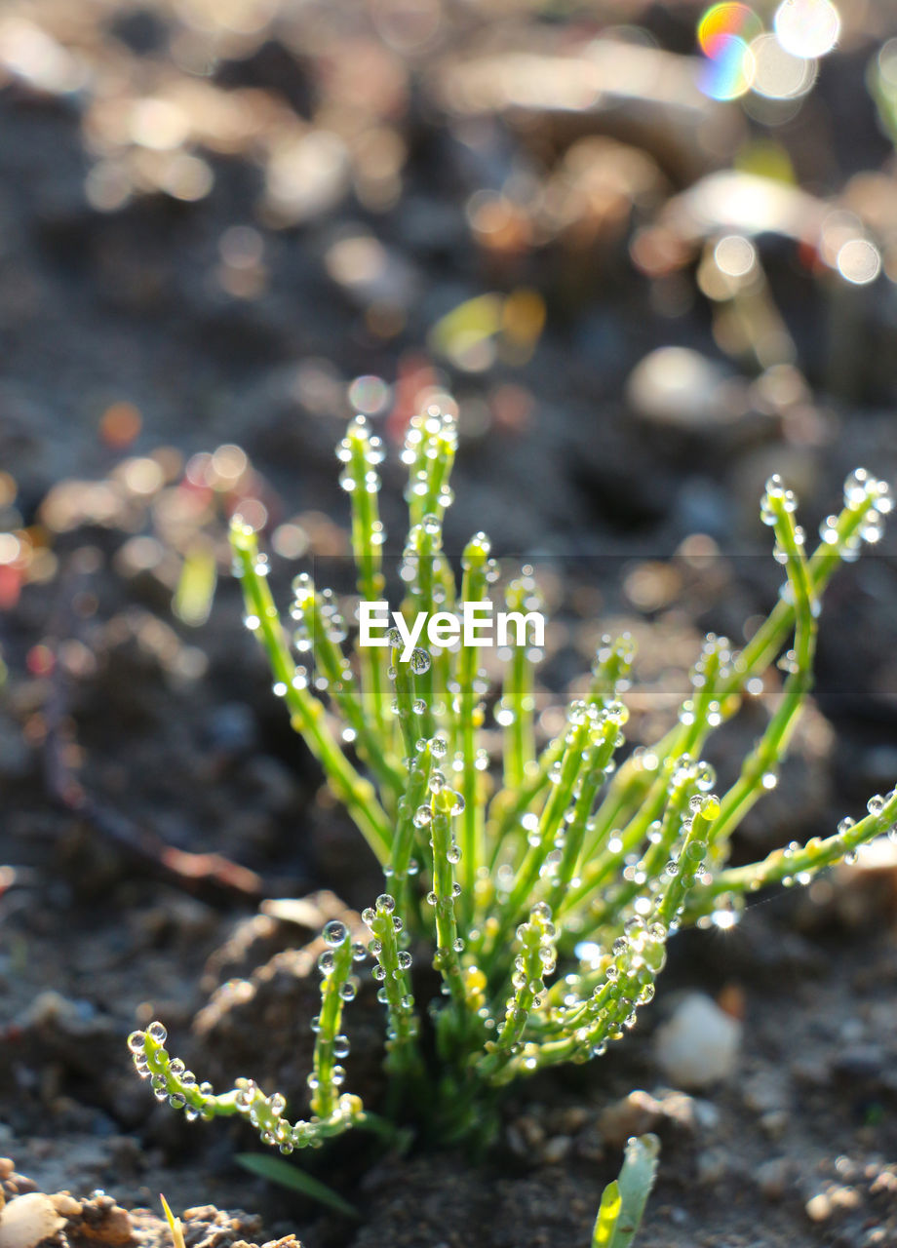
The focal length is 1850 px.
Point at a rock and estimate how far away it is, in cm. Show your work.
Position in the image: (598, 101)
Opposite edges: (438, 74), (742, 124)
Size in the image = sqrt((742 - 438)**2 + (124 - 74)**2) = 308 px
Real size ~ 5.1 cm
Depth = focal length * real size / size in the image = 1850 * 5.1 / 308 = 30.6 cm
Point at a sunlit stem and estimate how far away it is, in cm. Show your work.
Position in the image: (306, 700)
Opposite edges: (231, 528), (383, 860)
Size in the image = sqrt((383 - 231)**2 + (860 - 528)**2) = 365 px
Real size ~ 3.2 cm
Depth = focal length * real size / size in the image = 1850 * 3.2 / 365 = 16.2 cm
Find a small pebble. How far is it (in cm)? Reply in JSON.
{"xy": [697, 1043], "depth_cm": 17.1}
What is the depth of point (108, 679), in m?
0.200
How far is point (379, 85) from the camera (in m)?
0.318
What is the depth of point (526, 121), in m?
0.301
